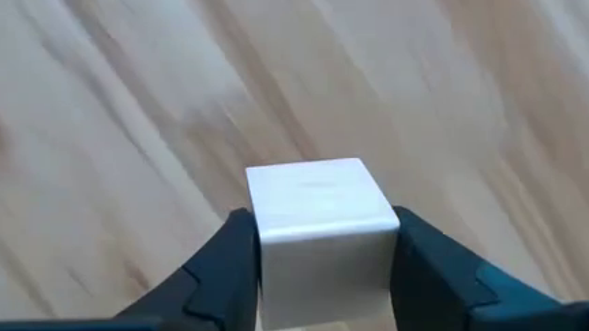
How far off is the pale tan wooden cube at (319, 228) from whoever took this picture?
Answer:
Looks like 8.9cm.
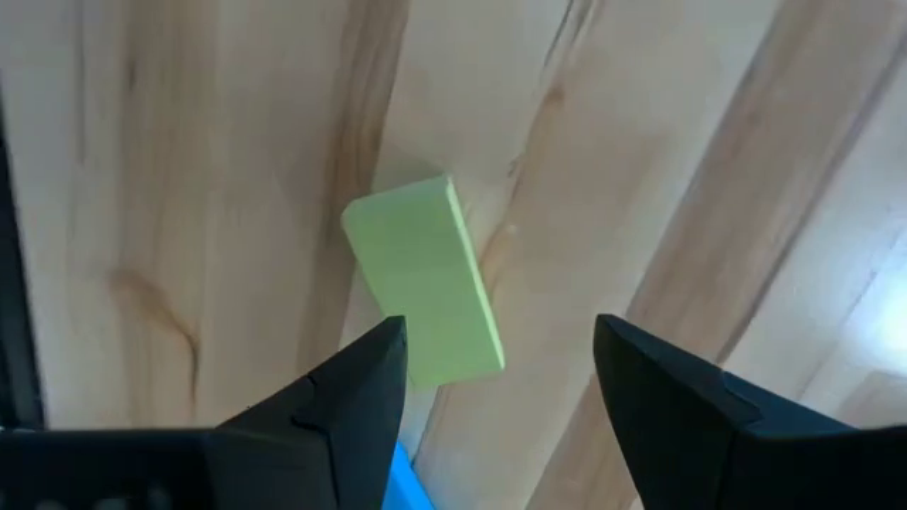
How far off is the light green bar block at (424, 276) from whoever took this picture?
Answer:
Looks like 12.4cm.
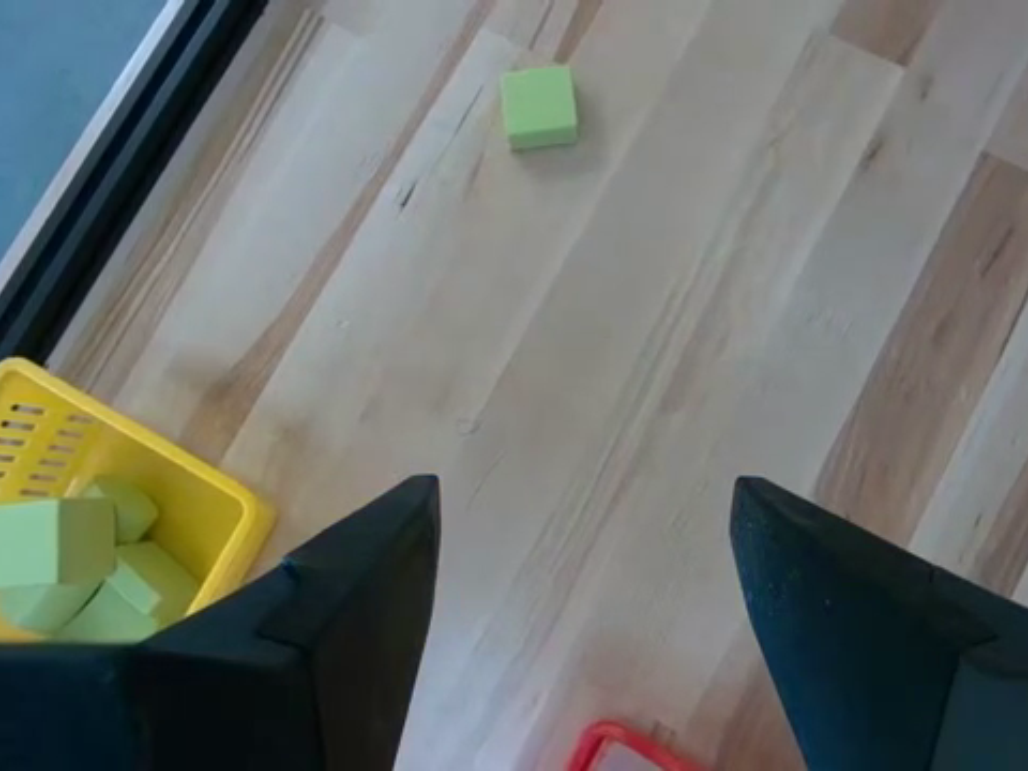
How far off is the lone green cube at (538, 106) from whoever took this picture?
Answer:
Looks like 29.8cm.
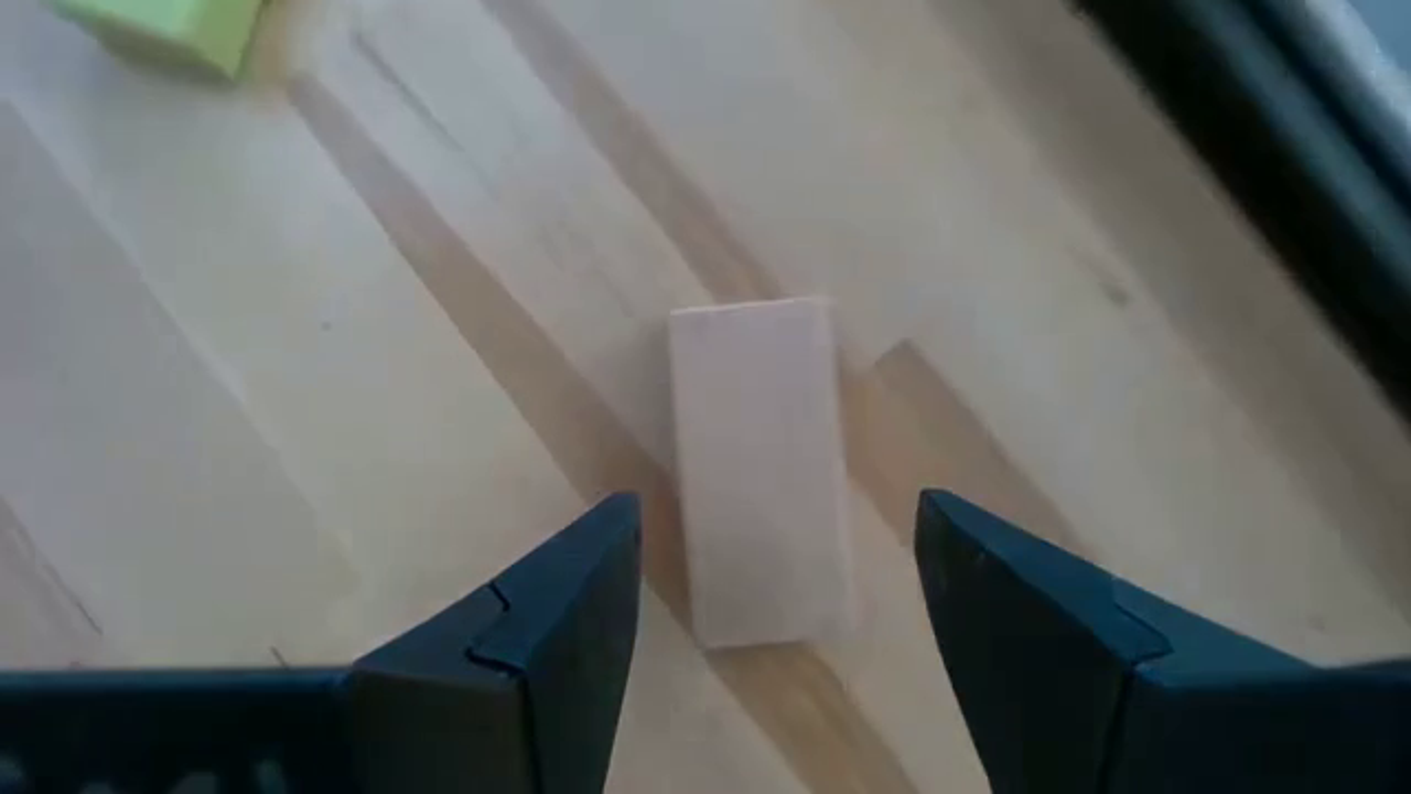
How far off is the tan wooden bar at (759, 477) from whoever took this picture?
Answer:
Looks like 14.1cm.
